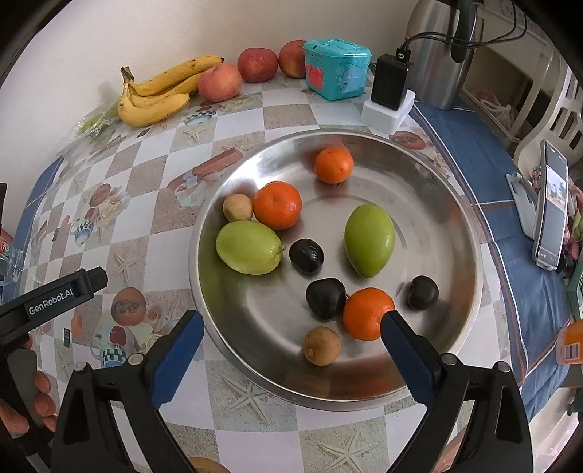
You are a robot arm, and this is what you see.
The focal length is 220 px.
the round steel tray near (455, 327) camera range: 12 centimetres.
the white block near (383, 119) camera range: 22 centimetres.
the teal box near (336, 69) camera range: 22 centimetres.
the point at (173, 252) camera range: 19 centimetres.
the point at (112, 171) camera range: 25 centimetres.
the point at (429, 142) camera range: 23 centimetres.
